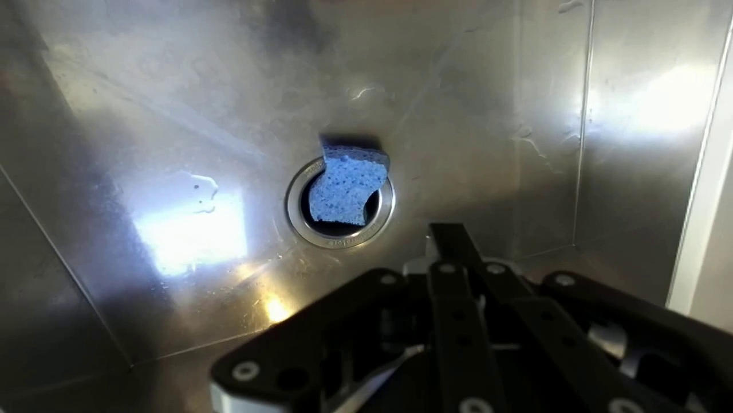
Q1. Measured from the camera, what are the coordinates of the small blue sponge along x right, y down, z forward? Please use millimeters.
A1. (-12, -42, 417)

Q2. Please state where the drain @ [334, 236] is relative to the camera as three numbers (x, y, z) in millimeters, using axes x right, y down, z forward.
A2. (-40, 32, 481)

